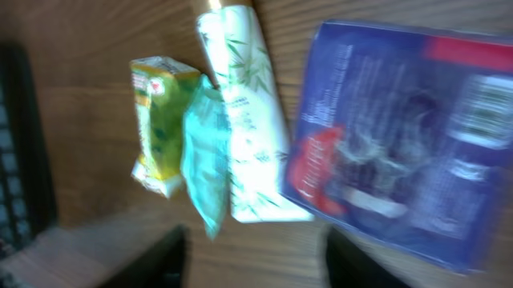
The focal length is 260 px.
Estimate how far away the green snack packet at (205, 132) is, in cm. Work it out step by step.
Real size ≈ 13.1 cm
Endpoints: (203, 220), (207, 78)
Size in the image = √((207 − 203)² + (220 − 78)²) = 142 px
Depth = focal length × real size ÷ size in the image = 260 × 13.1 ÷ 142 = 24.0 cm
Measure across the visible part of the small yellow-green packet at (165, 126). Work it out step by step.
Real size ≈ 13.7 cm
Endpoints: (165, 57), (165, 195)
Size in the image = 195 − 57 = 138 px
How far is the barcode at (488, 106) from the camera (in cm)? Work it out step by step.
Real size ≈ 3.3 cm
Endpoints: (478, 145), (496, 77)
Size in the image = √((496 − 478)² + (145 − 77)²) = 70 px
Depth = focal length × real size ÷ size in the image = 260 × 3.3 ÷ 70 = 12.3 cm
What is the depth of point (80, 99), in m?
0.371
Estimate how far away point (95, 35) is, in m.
0.332
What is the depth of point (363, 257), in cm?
6.7
